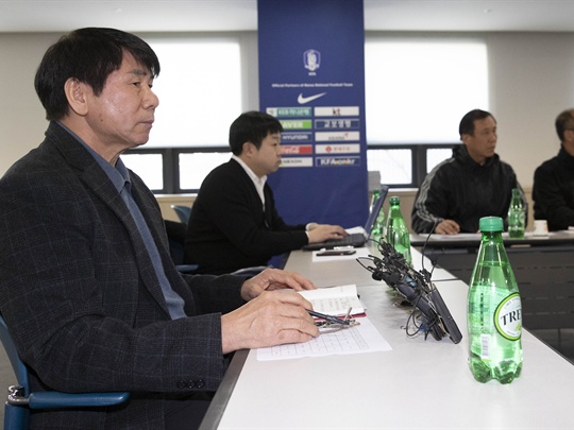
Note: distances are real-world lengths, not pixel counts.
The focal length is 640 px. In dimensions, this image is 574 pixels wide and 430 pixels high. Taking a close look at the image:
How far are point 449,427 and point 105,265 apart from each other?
79 cm

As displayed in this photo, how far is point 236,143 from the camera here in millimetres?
3617

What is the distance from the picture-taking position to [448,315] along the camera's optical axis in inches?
51.4

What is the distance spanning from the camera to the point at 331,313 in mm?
1585

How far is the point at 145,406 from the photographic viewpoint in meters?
1.40

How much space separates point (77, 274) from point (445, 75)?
22.1 feet

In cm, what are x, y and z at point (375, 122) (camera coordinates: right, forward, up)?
(102, 738, 107)

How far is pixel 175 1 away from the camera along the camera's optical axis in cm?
603

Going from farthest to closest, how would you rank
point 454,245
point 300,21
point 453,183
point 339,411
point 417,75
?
point 417,75 > point 300,21 > point 453,183 > point 454,245 > point 339,411

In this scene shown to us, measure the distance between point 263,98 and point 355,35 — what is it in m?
1.04

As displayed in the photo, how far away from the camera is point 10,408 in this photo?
132 centimetres

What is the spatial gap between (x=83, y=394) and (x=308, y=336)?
45 cm

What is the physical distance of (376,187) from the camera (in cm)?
511

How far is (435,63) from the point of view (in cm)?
733

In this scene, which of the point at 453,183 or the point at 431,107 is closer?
the point at 453,183

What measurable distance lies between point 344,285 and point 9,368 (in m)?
2.98

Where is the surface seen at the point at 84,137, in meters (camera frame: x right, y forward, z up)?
(-0.49, 1.55, 0.19)

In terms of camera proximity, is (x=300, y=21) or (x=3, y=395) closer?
(x=3, y=395)

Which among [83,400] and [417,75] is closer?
[83,400]

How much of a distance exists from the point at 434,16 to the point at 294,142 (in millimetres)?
2110

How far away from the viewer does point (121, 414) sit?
1377mm

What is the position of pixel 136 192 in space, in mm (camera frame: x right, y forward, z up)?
(-412, 1763, 61)

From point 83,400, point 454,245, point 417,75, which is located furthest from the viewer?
point 417,75
